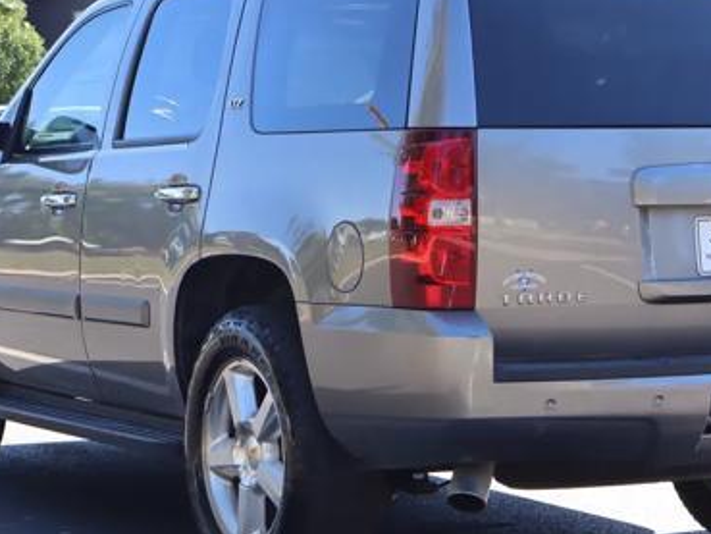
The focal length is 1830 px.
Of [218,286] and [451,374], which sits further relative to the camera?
[218,286]

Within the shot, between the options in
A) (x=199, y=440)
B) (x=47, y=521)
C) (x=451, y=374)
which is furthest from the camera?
(x=47, y=521)

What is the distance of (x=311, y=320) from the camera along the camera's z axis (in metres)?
5.44

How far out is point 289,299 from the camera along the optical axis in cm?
584

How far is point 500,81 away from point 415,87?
24 centimetres

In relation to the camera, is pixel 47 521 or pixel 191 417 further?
pixel 47 521

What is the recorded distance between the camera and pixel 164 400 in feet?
21.3

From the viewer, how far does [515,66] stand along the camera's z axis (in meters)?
5.26

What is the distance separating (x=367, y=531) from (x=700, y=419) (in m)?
1.11

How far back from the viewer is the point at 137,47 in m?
6.86

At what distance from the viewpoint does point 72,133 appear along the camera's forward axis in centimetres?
715

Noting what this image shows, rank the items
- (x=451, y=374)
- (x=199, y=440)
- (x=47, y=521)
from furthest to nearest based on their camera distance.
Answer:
(x=47, y=521)
(x=199, y=440)
(x=451, y=374)

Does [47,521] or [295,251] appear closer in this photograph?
[295,251]

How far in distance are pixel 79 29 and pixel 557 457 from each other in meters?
3.18

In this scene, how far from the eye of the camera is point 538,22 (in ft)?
17.5

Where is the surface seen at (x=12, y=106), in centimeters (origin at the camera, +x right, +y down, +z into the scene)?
(-142, -66, 766)

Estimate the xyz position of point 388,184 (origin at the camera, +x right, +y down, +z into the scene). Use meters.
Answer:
(0.09, -0.24, 5.20)

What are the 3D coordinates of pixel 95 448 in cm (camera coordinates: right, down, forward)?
(-128, 89, 908)

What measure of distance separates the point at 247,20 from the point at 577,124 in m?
1.42

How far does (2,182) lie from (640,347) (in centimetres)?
320

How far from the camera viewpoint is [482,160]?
5.10m

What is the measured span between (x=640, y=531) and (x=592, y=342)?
200cm

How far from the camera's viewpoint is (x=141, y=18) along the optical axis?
690 centimetres
